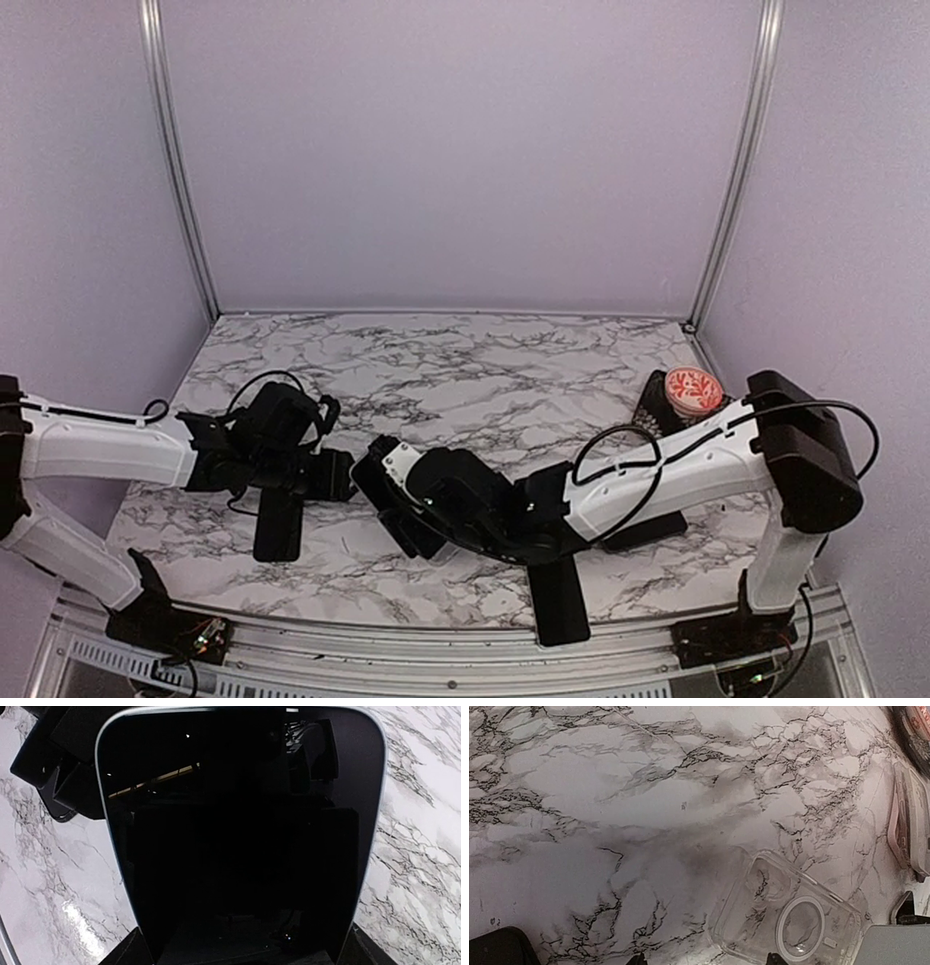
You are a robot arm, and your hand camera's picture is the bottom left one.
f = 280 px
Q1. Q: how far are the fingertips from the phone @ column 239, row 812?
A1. 56 mm

